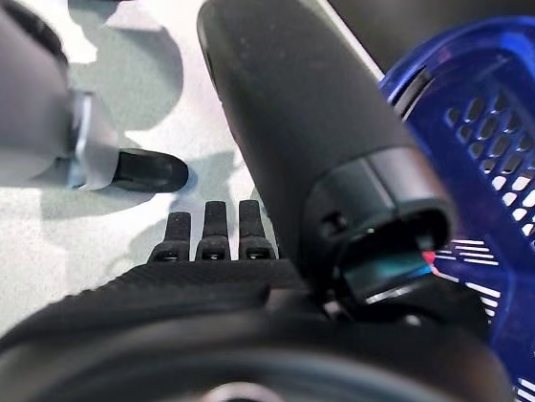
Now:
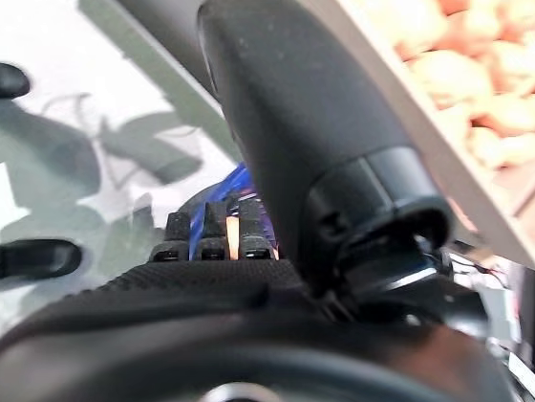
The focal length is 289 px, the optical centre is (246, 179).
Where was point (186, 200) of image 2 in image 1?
hidden
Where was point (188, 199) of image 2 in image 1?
hidden
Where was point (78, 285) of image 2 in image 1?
[182, 206]
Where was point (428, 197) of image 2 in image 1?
on the gripper
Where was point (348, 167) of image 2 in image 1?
on the gripper
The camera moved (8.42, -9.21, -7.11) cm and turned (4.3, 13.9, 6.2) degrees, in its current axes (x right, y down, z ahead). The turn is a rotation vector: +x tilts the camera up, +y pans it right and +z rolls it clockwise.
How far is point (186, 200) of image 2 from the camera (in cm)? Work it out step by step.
Match in image 1: hidden, so can't triangulate
Estimated depth ≈ 64.1 cm
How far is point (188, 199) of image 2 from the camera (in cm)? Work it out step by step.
Match in image 1: hidden, so can't triangulate
Estimated depth ≈ 64.3 cm
